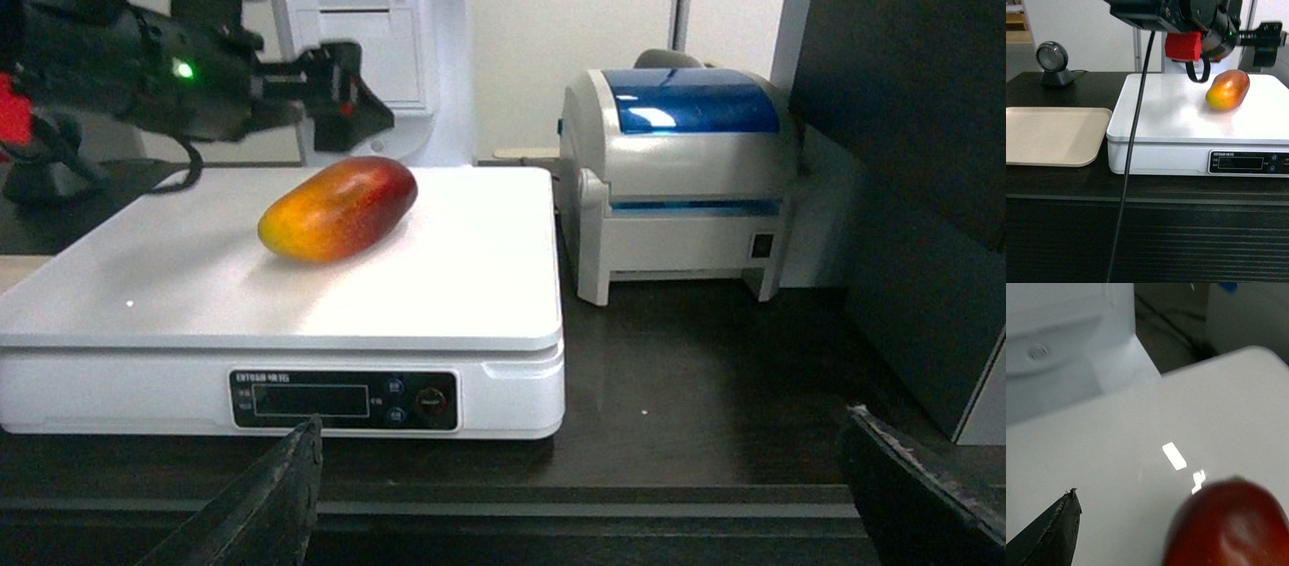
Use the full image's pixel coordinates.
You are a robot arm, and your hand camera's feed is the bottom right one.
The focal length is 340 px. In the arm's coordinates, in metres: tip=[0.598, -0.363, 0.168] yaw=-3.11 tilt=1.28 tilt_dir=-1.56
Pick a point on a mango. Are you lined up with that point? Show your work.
Mango: at (1238, 560)
Where the gripper would land if lowered vertically: (1200, 556)
Gap right in the picture ~ 0.014 m
Gap up in the picture ~ -0.001 m
Picture right, in the arm's axes = (cos(yaw), sin(yaw)) = (cos(-3.11), sin(-3.11)) = (-1.000, -0.032)
Picture up, in the arm's axes = (-sin(yaw), cos(yaw)) = (0.032, -1.000)
Move = gap right * picture right + gap up * picture up = 0.014 * (-1.000, -0.032) + (-0.001) * (0.032, -1.000) = (-0.014, 0.001) m
New position = tip + move = (0.598, -0.363) + (-0.014, 0.001) = (0.584, -0.362) m
Distance to move = sqrt((-0.014)**2 + 0.001**2) = 0.014 m
Lined up (within 0.02 m)? 0.014 < 0.02, so yes
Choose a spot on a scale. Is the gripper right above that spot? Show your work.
Scale: at (1119, 452)
Where the gripper would land if lowered vertically: (1200, 556)
Gap right in the picture ~ -0.046 m
Gap up in the picture ~ 0.094 m
Picture right, in the arm's axes = (cos(yaw), sin(yaw)) = (cos(-3.11), sin(-3.11)) = (-1.000, -0.032)
Picture up, in the arm's axes = (-sin(yaw), cos(yaw)) = (0.032, -1.000)
Move = gap right * picture right + gap up * picture up = -0.046 * (-1.000, -0.032) + 0.094 * (0.032, -1.000) = (0.049, -0.093) m
New position = tip + move = (0.598, -0.363) + (0.049, -0.093) = (0.647, -0.456) m
Distance to move = sqrt(0.049**2 + (-0.093)**2) = 0.105 m
Lined up (within 0.02 m)? 0.105 >= 0.02, so no
